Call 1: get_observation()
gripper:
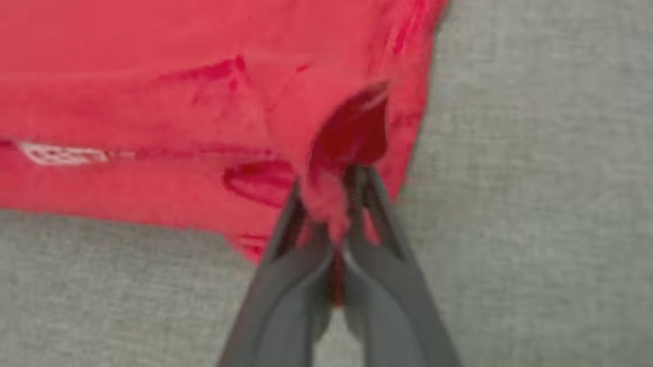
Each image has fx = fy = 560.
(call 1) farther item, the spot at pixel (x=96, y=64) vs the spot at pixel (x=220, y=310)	the spot at pixel (x=96, y=64)
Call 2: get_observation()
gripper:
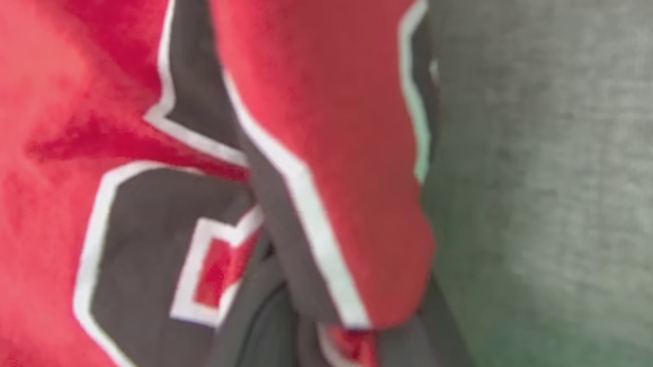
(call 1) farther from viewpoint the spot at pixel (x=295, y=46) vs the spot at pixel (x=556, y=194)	the spot at pixel (x=295, y=46)
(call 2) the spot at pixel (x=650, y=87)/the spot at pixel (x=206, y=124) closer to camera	the spot at pixel (x=650, y=87)
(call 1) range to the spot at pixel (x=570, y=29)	6.4 inches
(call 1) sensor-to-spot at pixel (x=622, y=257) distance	5.2 inches
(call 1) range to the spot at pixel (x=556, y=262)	5.3 inches
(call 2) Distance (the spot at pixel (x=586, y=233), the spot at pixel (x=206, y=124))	2.4 inches
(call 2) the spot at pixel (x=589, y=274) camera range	3.1 inches
